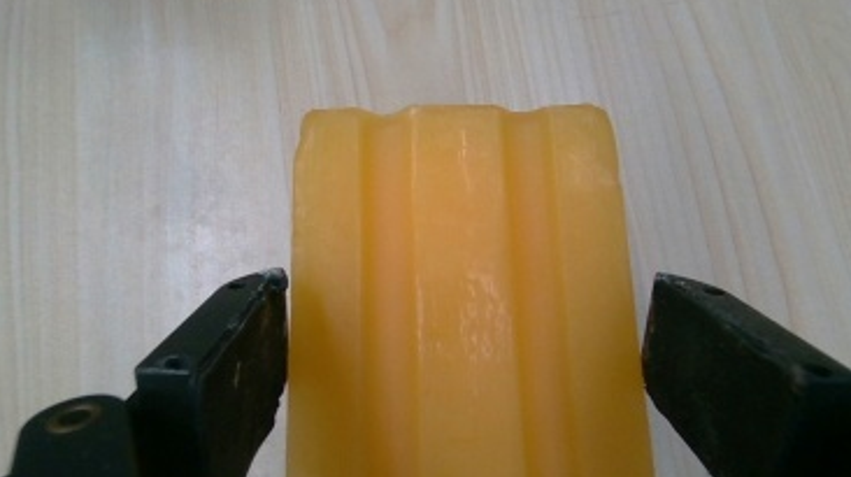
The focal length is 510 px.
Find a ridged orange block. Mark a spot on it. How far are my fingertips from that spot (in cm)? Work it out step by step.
Where the fingertips would meet: pixel (455, 292), depth: about 11.2 cm
Ridged orange block: pixel (470, 333), depth: about 10.1 cm
Ahead = object depth - fingertip depth = 10.1 - 11.2 = -1.1 cm
Right of the fingertips: about 0.2 cm
Down from the fingertips: about 0.8 cm
Distance = sqrt(ahead^2 + right^2 + down^2) = sqrt((-1.1)^2 + 0.2^2 + 0.8^2) = 1.4 cm
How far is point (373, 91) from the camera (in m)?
0.21
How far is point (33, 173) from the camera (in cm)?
20.1
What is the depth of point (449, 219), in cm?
10.6
